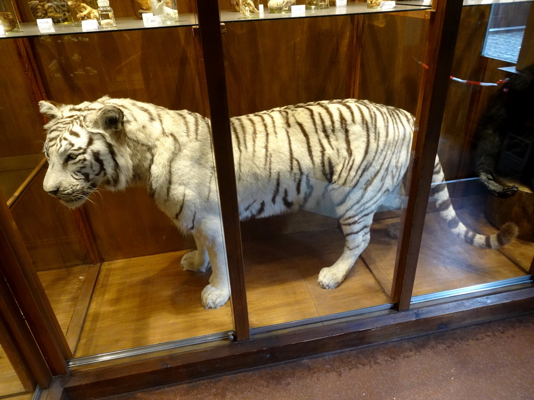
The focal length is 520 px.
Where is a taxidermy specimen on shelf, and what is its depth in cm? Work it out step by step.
Pixel: (263, 170)
Edge pixels: (45, 150), (516, 230)
Span in the image = sqrt((516 - 45)**2 + (230 - 150)**2) = 478 px
Actual span ~ 205.0 cm
Depth = focal length * actual span / span in the image = 520 * 205.0 / 478 = 223.0 cm
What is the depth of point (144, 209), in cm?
259.0
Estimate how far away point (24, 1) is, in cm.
195.4
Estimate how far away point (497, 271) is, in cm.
258.6
